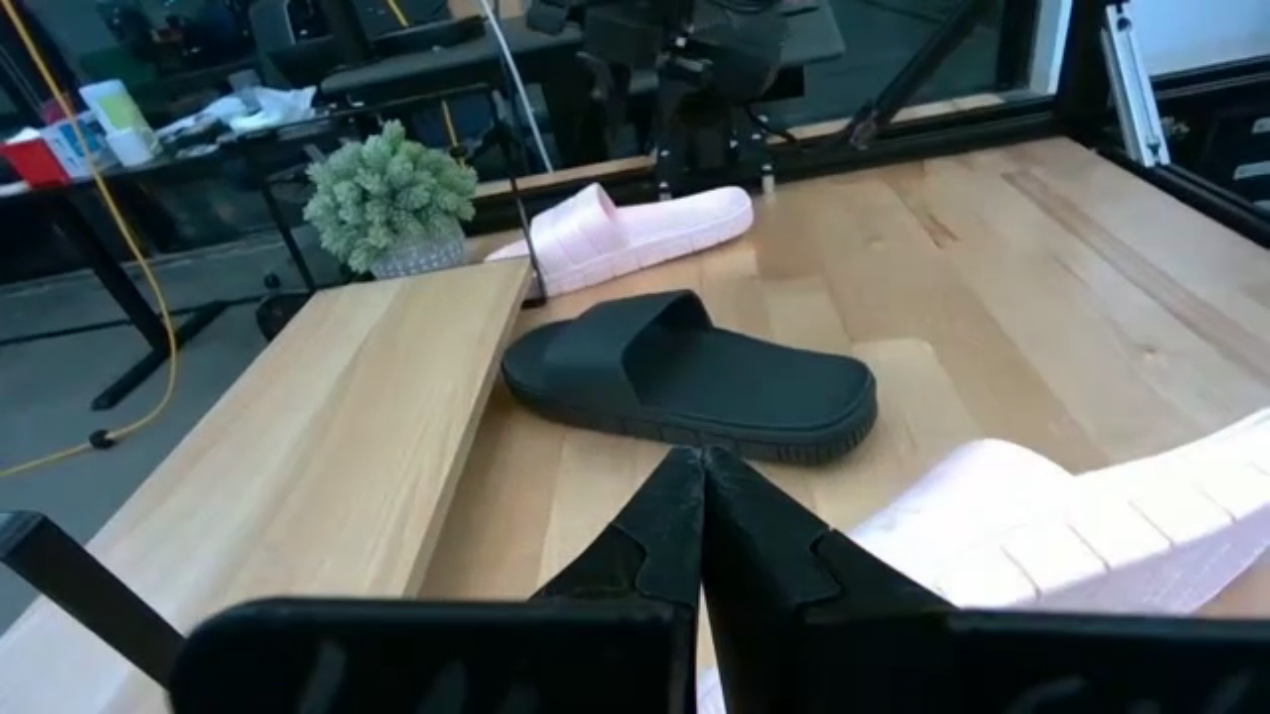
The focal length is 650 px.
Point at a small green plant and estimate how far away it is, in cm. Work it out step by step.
Location: (389, 201)
Edge pixels: (319, 231), (455, 162)
Size in the image = sqrt((455 - 319)^2 + (231 - 162)^2) = 153 px
Actual size ≈ 13.5 cm
Depth = focal length * actual size / size in the image = 650 * 13.5 / 153 = 57.4 cm
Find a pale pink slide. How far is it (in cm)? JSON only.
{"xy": [1126, 538], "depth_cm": 18.5}
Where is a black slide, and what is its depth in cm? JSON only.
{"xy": [632, 369], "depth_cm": 36.9}
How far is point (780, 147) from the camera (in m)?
0.694
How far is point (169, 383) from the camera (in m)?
2.423
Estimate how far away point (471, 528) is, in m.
0.359
